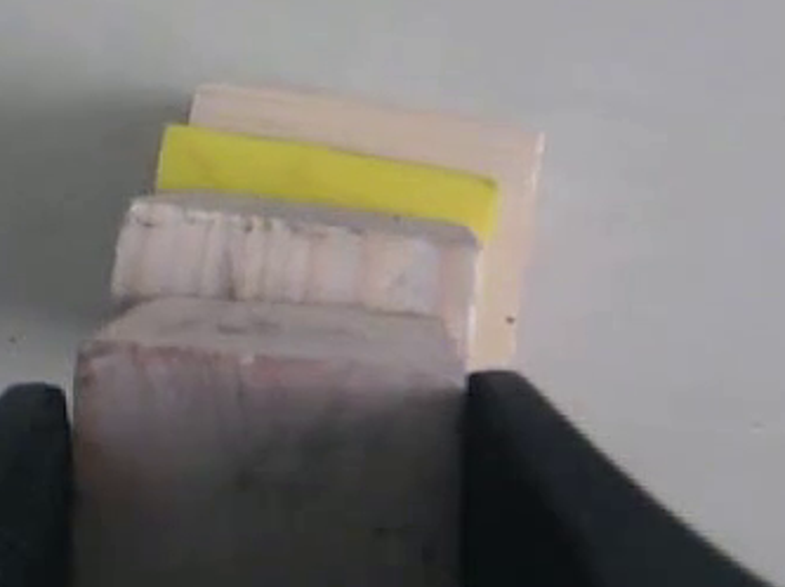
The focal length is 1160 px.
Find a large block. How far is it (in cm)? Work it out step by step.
Location: (208, 401)
Edge pixels: (75, 520), (452, 534)
Apparent span = sqrt((452 - 75)^2 + (534 - 520)^2) = 377 px
Real span ≈ 3.6 cm
Distance = focal length * real span / apparent span = 1160 * 3.6 / 377 = 11.1 cm
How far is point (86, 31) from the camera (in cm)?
35.5
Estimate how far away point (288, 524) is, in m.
0.090
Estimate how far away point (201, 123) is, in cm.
26.6
